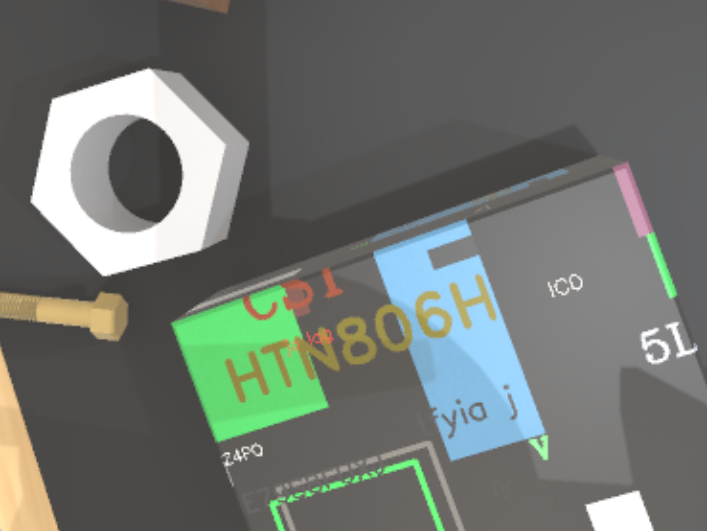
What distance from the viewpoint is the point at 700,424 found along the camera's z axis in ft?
0.534

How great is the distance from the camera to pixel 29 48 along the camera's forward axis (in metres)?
0.204

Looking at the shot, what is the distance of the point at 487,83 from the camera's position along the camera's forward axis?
0.193 meters

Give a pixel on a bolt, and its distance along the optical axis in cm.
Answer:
[50,309], 20.5 cm

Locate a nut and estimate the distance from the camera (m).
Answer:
[89,188], 0.195 m

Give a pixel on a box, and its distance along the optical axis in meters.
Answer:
(468, 413), 0.167 meters

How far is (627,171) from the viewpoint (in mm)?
158

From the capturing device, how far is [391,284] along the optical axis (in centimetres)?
16.6

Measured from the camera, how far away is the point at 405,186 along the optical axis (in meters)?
0.198

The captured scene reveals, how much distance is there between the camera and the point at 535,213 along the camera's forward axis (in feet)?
0.527
